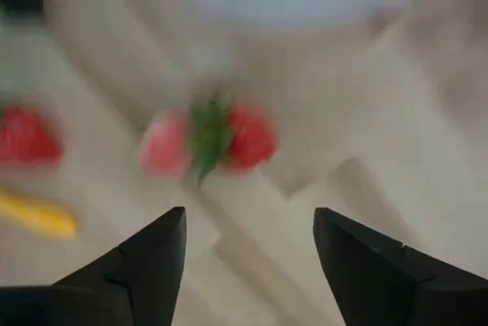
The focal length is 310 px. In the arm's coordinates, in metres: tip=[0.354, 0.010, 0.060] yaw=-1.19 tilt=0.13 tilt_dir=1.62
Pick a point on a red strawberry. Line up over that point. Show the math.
Red strawberry: pixel (236, 140)
Going straight down, the gripper lands at: (262, 165)
Error right in the image: about -0.013 m
Error up in the image: about 0.019 m
Image right, in the arm's axes = (cos(yaw), sin(yaw)) = (cos(-1.19), sin(-1.19)) = (0.372, -0.928)
Image up, in the arm's axes = (-sin(yaw), cos(yaw)) = (0.928, 0.372)
Move = error right * image right + error up * image up = -0.013 * (0.372, -0.928) + 0.019 * (0.928, 0.372) = (0.013, 0.019) m
New position = tip + move = (0.354, 0.010) + (0.013, 0.019) = (0.367, 0.029) m
Distance to move = sqrt(0.013^2 + 0.019^2) = 0.023 m
Lined up before moving (within 0.02 m)? 0.023 >= 0.02, so no
